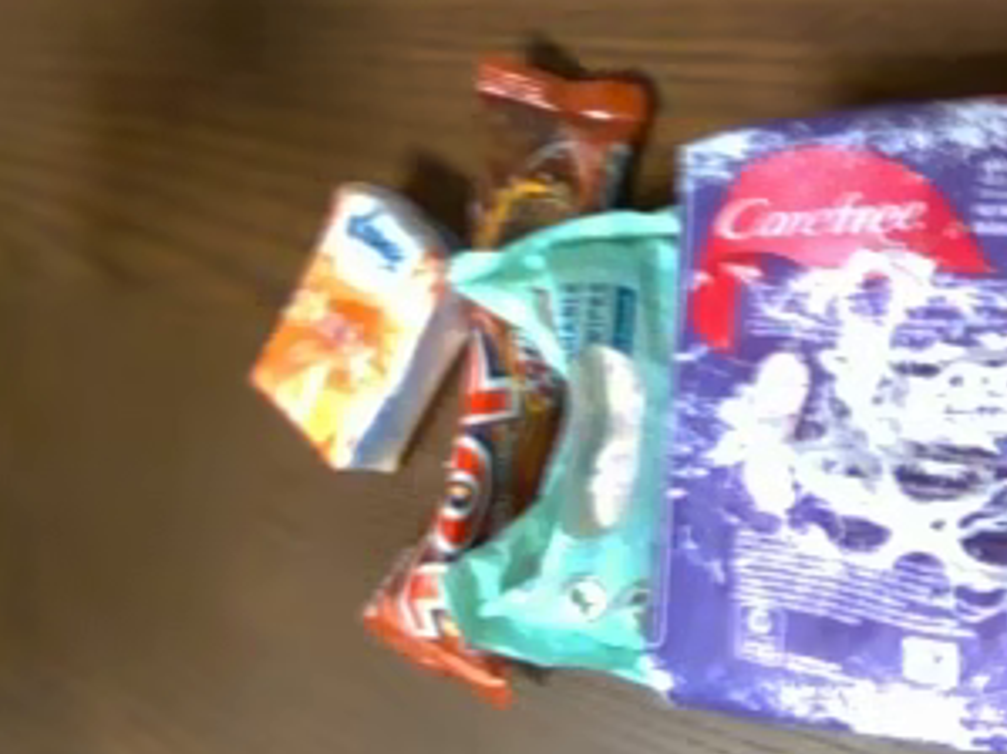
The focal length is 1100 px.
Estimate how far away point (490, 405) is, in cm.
28.7
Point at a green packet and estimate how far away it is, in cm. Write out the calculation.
Location: (550, 587)
Endpoints: (554, 666), (564, 225)
Size in the image = sqrt((564 - 554)**2 + (666 - 225)**2) = 441 px
Actual size ~ 10.9 cm
Distance from the camera = focal length * actual size / size in the image = 1100 * 10.9 / 441 = 27.2 cm
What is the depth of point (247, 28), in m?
0.40
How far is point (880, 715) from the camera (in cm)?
20.3
